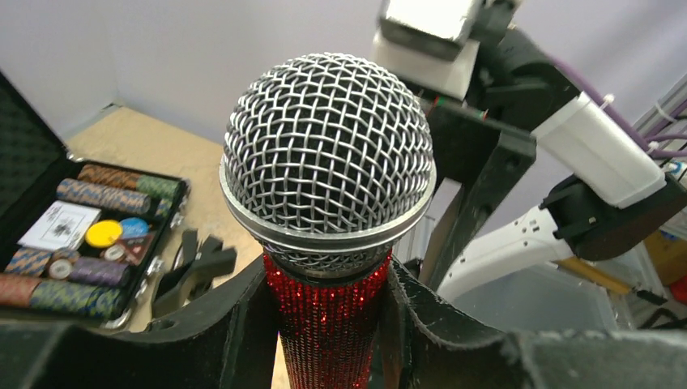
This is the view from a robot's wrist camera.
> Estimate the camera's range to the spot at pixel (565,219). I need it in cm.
About 42.4 cm.
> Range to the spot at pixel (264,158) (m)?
About 0.075 m.
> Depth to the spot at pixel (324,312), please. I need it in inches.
About 3.9 in.
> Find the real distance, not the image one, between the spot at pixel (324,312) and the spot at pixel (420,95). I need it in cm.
About 14.0 cm.
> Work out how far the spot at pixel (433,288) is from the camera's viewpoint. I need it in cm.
About 21.0 cm.
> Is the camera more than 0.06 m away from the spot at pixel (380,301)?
Yes.
